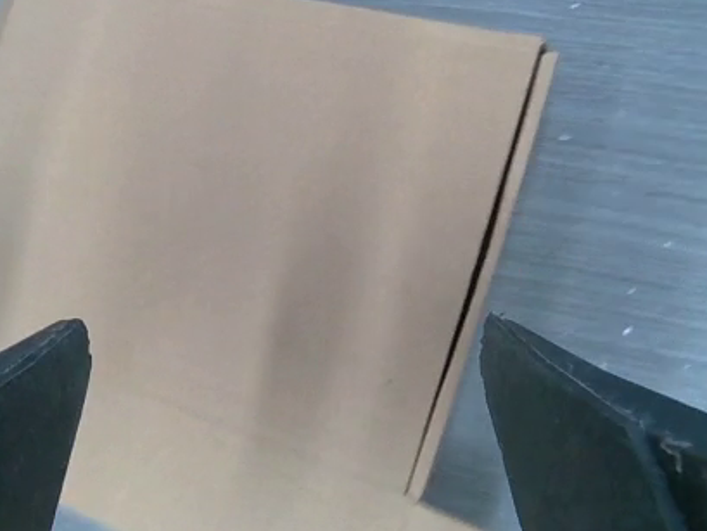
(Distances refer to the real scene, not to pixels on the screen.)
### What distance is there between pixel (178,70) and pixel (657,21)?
218 millimeters

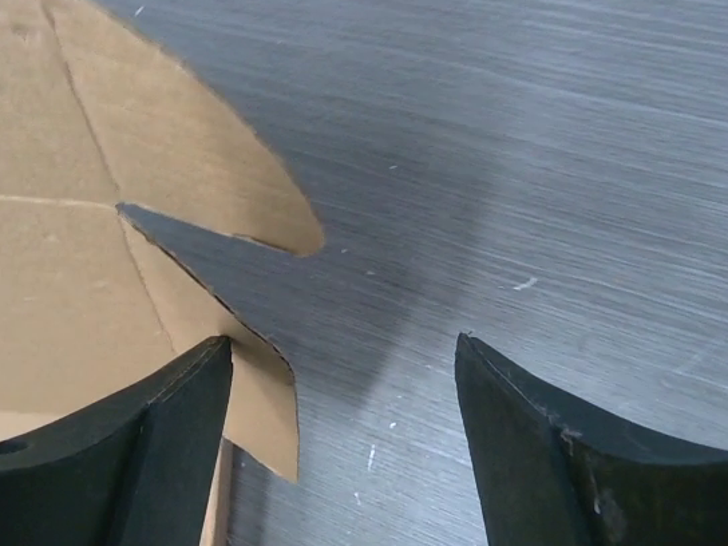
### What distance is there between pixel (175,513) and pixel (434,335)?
222 millimeters

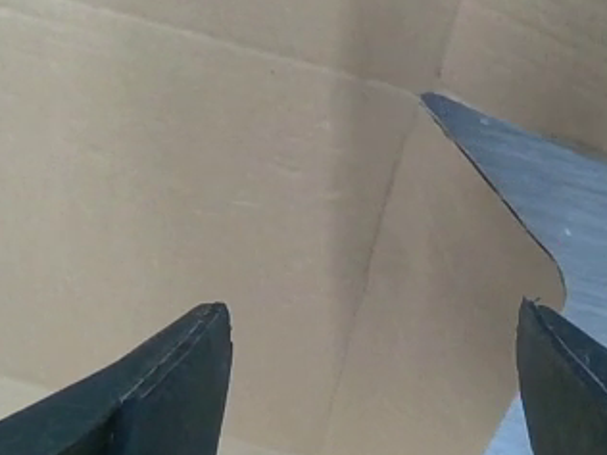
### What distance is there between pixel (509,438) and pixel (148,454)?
279 millimeters

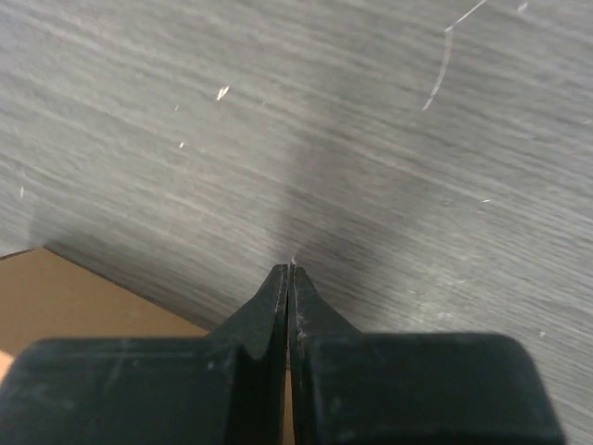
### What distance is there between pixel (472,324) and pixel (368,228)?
59 millimeters

